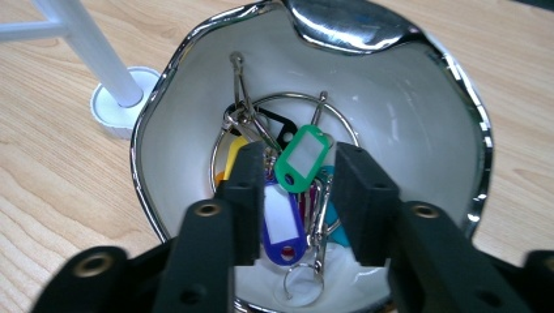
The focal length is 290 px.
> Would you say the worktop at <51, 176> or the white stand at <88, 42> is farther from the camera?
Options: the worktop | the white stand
the worktop
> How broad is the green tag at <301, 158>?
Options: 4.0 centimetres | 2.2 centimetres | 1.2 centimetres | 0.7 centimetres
2.2 centimetres
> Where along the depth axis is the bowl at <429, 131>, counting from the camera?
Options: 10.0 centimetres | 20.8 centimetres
10.0 centimetres
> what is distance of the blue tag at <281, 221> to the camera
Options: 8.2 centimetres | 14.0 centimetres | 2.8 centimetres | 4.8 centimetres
14.0 centimetres
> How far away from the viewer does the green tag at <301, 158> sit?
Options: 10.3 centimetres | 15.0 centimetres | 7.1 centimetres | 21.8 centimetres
15.0 centimetres
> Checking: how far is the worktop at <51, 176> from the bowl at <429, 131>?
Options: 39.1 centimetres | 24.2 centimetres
24.2 centimetres
